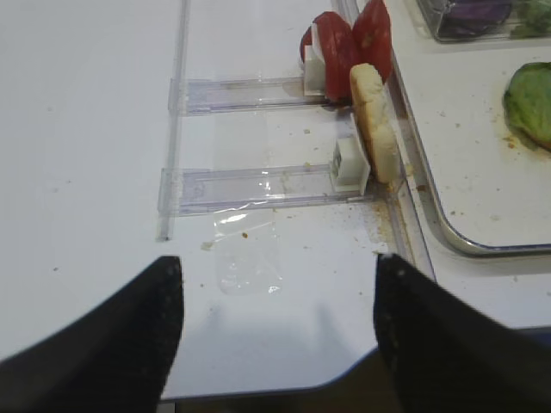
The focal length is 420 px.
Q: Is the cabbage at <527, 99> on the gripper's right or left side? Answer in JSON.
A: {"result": "right"}
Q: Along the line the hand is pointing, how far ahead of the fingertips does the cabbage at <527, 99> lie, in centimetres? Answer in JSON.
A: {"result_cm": 21}
